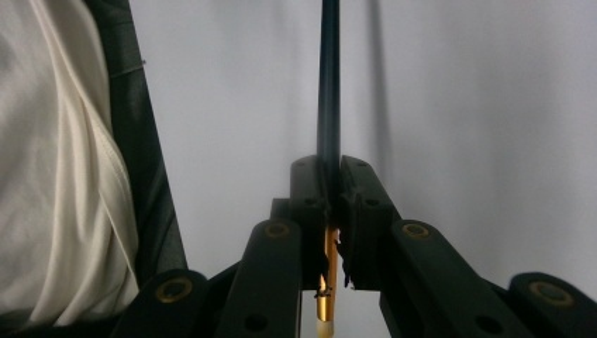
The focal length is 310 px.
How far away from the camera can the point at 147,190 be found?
0.241 m

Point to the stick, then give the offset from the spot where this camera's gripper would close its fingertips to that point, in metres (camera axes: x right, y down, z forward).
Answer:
(327, 85), offset (0.000, -0.032, -0.019)

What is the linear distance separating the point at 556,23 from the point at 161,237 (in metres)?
0.286

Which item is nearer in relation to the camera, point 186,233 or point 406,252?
point 406,252

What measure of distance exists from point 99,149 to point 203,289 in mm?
192

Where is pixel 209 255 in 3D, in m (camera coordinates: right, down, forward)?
(-0.057, 0.056, 0.195)

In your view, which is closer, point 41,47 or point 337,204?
point 337,204

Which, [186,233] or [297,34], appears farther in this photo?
[186,233]

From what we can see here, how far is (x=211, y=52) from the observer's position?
17.9 cm

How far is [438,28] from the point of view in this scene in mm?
158

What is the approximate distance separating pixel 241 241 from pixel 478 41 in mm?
172

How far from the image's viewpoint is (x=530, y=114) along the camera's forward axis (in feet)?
0.512

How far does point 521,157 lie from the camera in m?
0.159

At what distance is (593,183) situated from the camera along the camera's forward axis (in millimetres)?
155

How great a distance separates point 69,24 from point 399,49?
8.29 inches

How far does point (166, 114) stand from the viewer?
189mm

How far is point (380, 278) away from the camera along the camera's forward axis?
0.076 m

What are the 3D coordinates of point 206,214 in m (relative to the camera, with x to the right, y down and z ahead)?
(-0.058, 0.029, 0.192)
